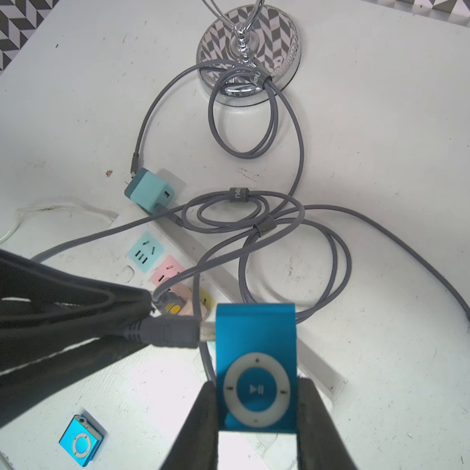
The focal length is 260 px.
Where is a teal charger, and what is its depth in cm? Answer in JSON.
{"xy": [149, 191], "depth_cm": 32.4}
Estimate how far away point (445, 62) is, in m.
0.332
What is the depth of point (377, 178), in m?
0.304
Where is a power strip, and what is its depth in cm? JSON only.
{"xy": [314, 366], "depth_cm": 26.4}
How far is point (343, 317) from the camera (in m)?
0.271
